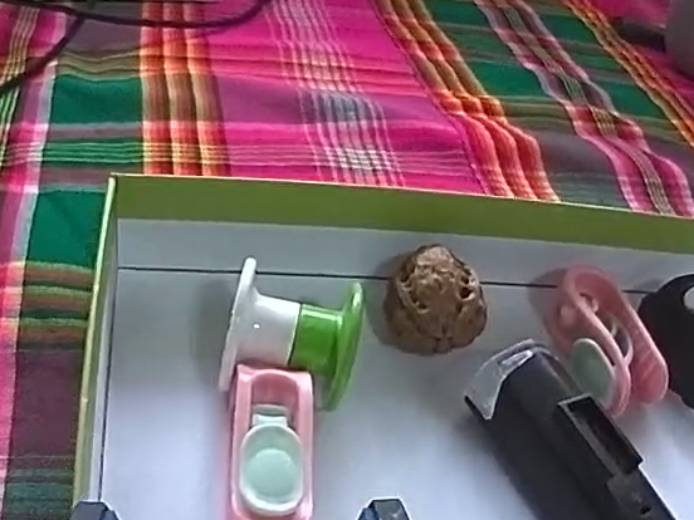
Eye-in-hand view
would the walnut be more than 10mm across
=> yes
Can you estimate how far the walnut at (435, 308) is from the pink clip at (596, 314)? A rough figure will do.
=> about 61mm
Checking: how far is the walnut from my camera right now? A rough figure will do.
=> about 203mm
